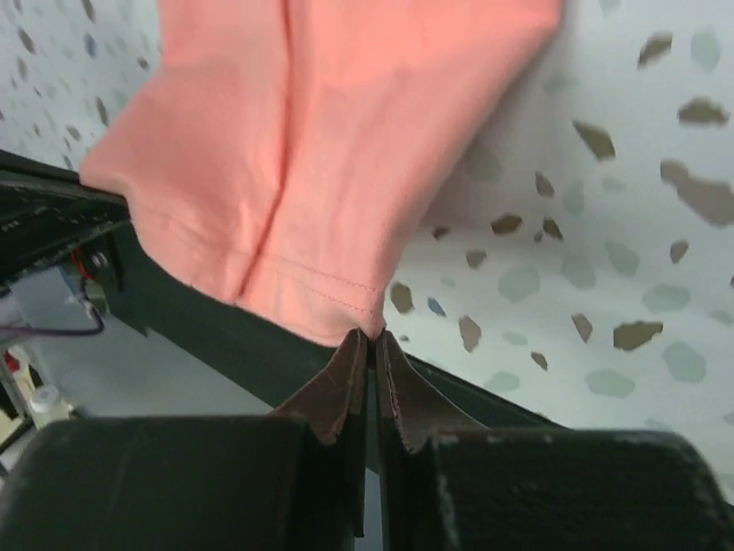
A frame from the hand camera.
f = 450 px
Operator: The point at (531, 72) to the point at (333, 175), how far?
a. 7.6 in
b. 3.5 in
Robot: b
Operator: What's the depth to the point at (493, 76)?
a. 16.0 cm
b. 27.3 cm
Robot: a
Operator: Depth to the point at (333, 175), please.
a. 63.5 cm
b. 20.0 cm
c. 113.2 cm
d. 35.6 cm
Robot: b
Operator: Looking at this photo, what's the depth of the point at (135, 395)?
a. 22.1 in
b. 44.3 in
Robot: a
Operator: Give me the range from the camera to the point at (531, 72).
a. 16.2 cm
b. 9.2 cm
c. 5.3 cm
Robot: a
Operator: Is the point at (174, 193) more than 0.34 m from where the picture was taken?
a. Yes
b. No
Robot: b
